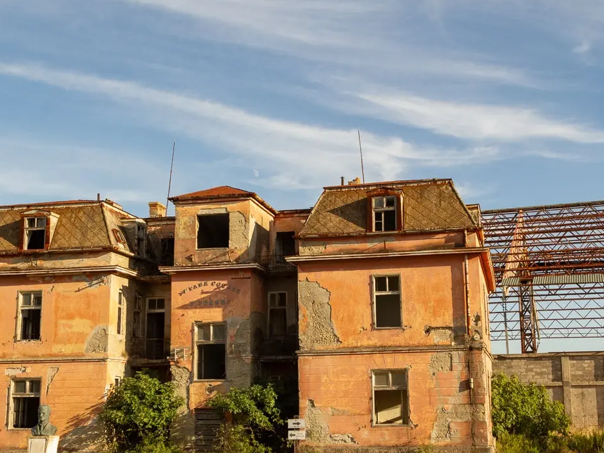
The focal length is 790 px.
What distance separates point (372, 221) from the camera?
2409cm

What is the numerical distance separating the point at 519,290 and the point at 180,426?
23.1 meters

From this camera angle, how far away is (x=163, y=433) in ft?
78.1

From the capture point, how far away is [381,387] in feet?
75.0

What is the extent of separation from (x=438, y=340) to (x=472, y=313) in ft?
4.21

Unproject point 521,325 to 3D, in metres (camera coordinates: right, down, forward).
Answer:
(11.57, 5.24, 41.48)

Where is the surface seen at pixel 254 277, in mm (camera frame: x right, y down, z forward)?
(-1520, 1624, 25065)

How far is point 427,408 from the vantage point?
22.3 meters

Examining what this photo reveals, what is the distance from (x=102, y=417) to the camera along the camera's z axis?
2407 centimetres

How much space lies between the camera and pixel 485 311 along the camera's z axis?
90.4 ft

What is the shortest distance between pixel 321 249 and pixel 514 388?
8.02 m

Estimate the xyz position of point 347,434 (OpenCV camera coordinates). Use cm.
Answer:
(132, 599, 2253)

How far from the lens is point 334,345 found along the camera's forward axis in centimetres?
2335

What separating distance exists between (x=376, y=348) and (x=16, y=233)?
42.1 ft

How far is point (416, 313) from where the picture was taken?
911 inches

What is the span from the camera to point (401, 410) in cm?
2468

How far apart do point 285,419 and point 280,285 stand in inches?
177

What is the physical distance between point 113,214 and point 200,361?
20.2 feet

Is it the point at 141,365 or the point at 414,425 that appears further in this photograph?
the point at 141,365
